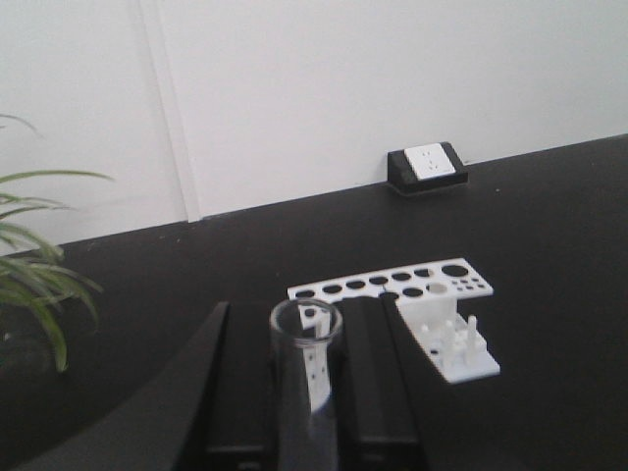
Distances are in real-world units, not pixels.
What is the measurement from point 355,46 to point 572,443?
2.432 ft

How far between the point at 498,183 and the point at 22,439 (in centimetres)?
92.1

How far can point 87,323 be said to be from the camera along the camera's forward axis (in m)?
0.69

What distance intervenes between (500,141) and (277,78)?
560 mm

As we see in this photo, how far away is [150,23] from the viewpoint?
2.689 feet

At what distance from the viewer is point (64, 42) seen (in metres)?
0.80

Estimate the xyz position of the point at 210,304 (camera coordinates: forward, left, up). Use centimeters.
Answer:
(71.0, 13.9, -13.0)

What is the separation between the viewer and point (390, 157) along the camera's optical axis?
1053 mm

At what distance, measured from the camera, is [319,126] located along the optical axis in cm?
98.6

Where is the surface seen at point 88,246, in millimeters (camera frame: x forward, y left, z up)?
(912, 406, -58)

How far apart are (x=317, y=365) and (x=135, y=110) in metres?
0.86

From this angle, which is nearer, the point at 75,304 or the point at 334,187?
the point at 75,304

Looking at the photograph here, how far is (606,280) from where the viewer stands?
0.69m

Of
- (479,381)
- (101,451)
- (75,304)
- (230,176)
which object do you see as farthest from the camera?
(230,176)

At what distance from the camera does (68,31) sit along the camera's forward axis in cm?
79.1

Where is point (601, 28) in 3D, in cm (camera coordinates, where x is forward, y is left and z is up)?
(109.0, -66.1, 41.9)

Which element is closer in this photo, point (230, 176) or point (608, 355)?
point (608, 355)

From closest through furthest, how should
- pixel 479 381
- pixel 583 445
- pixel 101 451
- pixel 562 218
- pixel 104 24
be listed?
1. pixel 101 451
2. pixel 583 445
3. pixel 479 381
4. pixel 104 24
5. pixel 562 218

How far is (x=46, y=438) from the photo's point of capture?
512mm

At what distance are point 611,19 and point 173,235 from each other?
1064mm

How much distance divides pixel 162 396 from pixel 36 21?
870mm

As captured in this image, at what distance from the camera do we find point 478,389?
52.7 centimetres
